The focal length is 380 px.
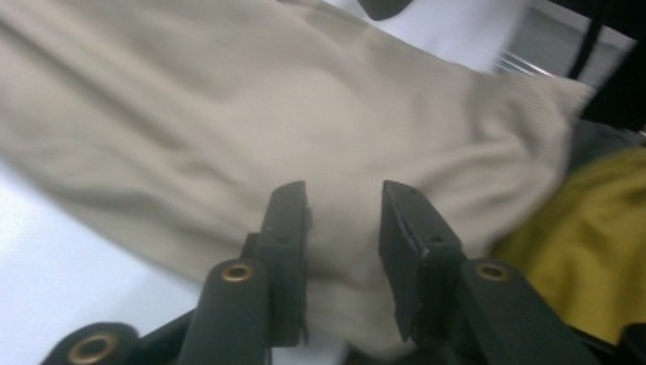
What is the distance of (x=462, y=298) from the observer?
67 millimetres

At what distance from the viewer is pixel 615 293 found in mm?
193

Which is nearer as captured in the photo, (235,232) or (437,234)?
(437,234)

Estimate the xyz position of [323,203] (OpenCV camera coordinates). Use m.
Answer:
(0.000, 0.007, 0.118)

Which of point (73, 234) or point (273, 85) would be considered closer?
point (73, 234)

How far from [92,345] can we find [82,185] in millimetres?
78

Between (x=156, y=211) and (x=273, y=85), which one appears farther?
(x=273, y=85)

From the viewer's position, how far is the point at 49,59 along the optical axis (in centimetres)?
14.1

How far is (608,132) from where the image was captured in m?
0.298

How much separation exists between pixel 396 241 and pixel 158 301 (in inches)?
2.78

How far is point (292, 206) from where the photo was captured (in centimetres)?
9.1

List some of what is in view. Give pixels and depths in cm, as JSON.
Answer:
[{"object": "yellow cloth", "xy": [598, 243], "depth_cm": 20.9}, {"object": "cuff fabric", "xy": [287, 113], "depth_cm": 14.6}]

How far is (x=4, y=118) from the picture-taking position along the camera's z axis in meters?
0.128

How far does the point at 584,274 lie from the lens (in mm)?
199

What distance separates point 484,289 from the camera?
0.065 meters

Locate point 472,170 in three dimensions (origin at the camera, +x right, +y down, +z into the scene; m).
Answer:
(0.054, -0.004, 0.137)

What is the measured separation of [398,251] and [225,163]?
67mm

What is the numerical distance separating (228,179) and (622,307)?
201 millimetres
